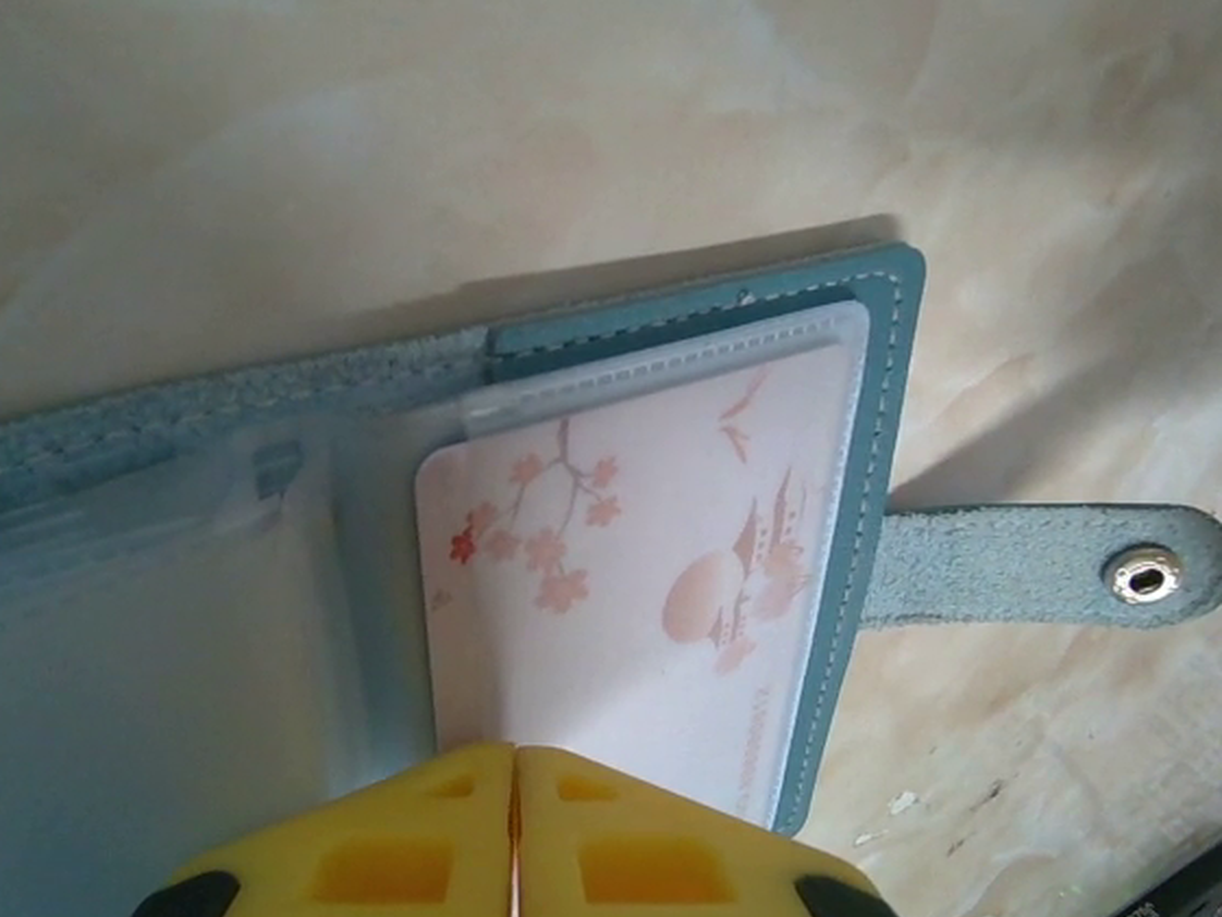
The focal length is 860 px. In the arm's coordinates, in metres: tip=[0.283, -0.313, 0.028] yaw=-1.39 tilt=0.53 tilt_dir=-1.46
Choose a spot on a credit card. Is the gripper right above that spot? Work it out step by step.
Credit card: at (634, 576)
Going straight down, the gripper lands at: (465, 715)
Error right in the picture ≈ 0.017 m
Error up in the picture ≈ 0.020 m
Picture right, in the arm's axes = (cos(yaw), sin(yaw)) = (cos(-1.39), sin(-1.39)) = (0.180, -0.984)
Picture up, in the arm's axes = (-sin(yaw), cos(yaw)) = (0.984, 0.180)
Move = error right × picture right + error up × picture up = 0.017 × (0.180, -0.984) + 0.020 × (0.984, 0.180) = (0.023, -0.013) m
New position = tip + move = (0.283, -0.313) + (0.023, -0.013) = (0.306, -0.326) m
Distance to move = √(0.023² + (-0.013)²) = 0.026 m
Lined up (within 0.02 m)? 0.026 ≥ 0.02, so no
